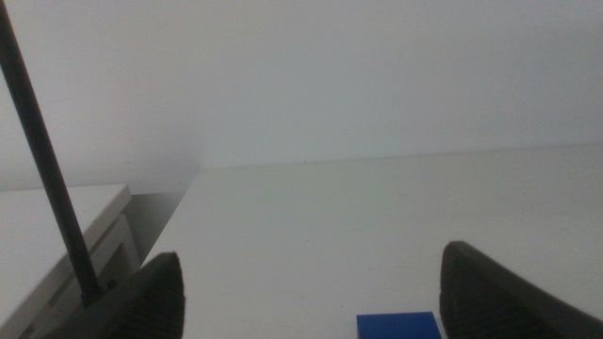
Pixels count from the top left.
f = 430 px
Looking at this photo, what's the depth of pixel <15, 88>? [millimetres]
Approx. 366 millimetres.
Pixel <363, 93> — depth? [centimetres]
Approx. 59.6 centimetres.
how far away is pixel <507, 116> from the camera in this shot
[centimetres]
Approx. 60.1 centimetres.
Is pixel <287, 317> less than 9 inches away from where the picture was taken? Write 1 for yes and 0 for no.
0
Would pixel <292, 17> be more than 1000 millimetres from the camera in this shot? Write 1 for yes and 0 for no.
0
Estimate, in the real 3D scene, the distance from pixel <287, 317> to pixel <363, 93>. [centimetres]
Approx. 34.6 centimetres.
